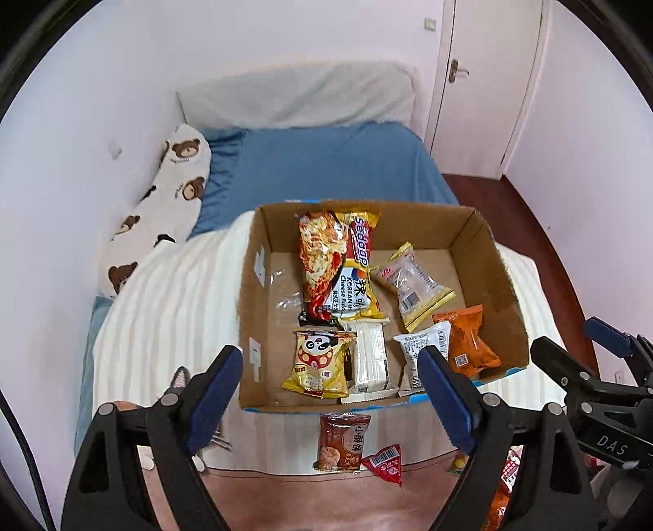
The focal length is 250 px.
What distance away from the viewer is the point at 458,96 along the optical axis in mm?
1127

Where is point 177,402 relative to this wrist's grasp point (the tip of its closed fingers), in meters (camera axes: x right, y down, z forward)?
(-0.053, 0.007, -0.062)

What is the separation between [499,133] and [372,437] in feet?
6.754

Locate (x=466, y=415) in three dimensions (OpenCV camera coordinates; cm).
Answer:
(4.6, 4.6, 6.9)

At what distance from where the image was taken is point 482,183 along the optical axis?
1.674 metres

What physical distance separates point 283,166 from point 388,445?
1.036 metres

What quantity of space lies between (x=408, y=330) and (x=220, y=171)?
1.029 m

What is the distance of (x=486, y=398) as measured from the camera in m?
0.072

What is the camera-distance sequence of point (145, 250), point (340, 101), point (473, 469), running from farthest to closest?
1. point (340, 101)
2. point (145, 250)
3. point (473, 469)

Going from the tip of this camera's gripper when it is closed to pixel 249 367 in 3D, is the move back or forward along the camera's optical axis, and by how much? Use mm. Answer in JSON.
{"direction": "forward", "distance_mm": 96}

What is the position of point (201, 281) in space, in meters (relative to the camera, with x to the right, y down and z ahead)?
(-0.190, 0.001, 0.338)

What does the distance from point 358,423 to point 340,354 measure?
0.090m

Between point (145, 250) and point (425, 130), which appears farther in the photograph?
point (425, 130)

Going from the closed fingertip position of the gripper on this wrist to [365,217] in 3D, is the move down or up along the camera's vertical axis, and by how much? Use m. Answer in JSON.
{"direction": "up", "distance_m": 0.114}

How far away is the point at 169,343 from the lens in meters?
0.290

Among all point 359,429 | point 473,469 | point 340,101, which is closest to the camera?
point 473,469

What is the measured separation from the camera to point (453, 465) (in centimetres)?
23.6

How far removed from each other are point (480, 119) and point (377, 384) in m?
1.862

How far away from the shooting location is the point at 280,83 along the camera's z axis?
97.7 cm

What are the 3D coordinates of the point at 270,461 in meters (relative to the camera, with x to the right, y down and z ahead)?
(-0.073, 0.215, 0.240)

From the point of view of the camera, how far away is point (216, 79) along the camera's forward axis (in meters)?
0.878

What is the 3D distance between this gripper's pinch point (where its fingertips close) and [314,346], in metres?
0.149

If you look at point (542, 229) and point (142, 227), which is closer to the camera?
point (142, 227)

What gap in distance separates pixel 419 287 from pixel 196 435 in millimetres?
306

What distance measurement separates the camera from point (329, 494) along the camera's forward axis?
0.739ft

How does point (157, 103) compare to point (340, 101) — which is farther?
point (340, 101)

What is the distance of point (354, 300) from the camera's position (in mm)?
305
